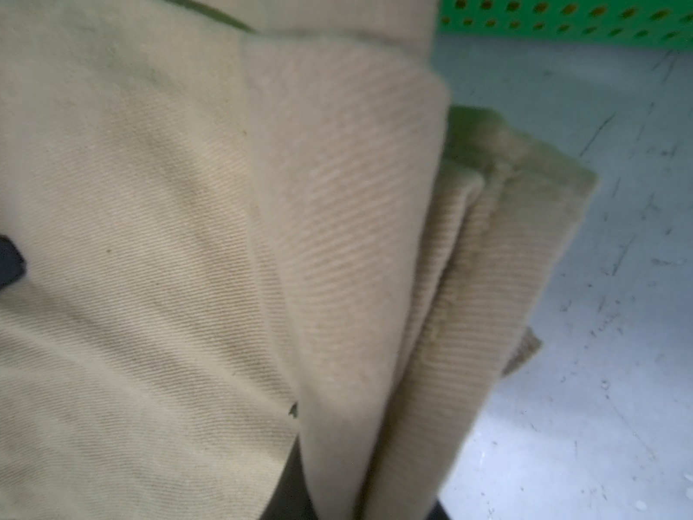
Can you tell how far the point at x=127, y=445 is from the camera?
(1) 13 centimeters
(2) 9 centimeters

(1)

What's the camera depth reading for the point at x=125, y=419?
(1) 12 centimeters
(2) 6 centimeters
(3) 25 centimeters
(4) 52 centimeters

(1)

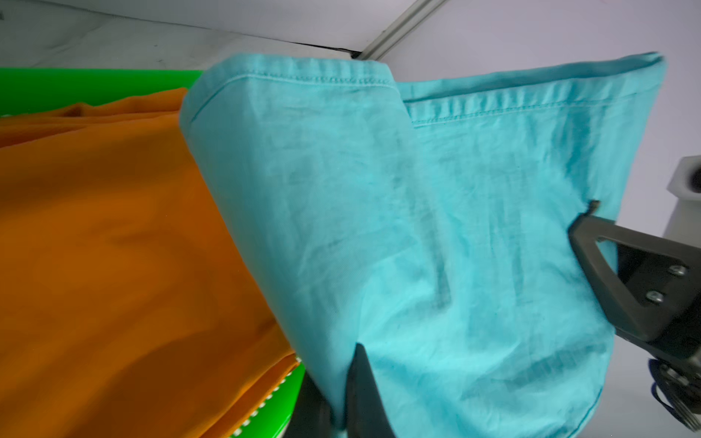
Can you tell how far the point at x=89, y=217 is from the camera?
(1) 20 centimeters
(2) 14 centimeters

(2)

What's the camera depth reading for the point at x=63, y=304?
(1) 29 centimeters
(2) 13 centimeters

(2)

